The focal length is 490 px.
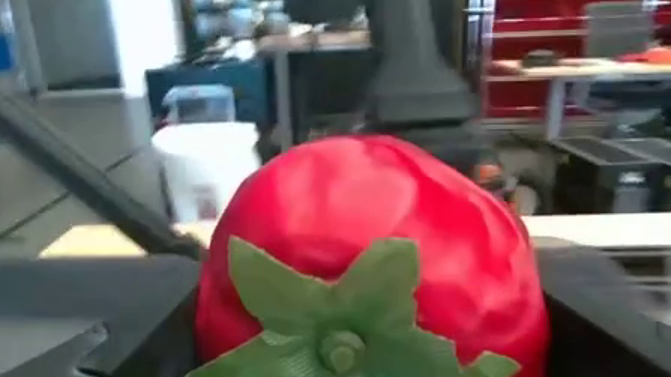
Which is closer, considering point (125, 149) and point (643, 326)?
point (643, 326)

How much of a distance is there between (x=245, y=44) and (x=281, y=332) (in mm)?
2430

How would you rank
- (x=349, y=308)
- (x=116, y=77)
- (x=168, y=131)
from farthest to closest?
(x=116, y=77)
(x=168, y=131)
(x=349, y=308)

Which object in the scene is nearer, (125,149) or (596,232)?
(596,232)

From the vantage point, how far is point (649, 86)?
10.652 feet

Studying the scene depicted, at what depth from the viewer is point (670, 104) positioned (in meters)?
3.243

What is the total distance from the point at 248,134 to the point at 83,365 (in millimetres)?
2174

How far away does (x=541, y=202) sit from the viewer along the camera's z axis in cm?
214.7

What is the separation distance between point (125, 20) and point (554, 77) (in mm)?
3592

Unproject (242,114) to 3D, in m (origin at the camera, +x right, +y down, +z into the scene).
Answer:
(-0.456, -0.357, 2.360)

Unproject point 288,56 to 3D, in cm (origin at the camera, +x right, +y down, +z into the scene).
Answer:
(-23.3, -65.1, 240.7)

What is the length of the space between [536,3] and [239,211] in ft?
13.081

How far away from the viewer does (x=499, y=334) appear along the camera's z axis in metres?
0.069

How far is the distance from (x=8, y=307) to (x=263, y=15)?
276.5cm

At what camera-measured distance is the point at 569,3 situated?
354.7 cm

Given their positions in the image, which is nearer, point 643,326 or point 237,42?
point 643,326

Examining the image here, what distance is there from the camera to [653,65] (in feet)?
9.725

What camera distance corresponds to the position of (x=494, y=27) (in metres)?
3.588

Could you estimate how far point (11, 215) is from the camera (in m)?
2.617

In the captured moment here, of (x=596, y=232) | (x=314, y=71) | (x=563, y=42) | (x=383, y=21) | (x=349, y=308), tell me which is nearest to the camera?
(x=349, y=308)

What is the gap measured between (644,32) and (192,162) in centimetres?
306.7

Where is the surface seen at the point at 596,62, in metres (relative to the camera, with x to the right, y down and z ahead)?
(1.661, -0.803, 3.179)

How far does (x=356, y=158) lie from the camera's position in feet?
0.252
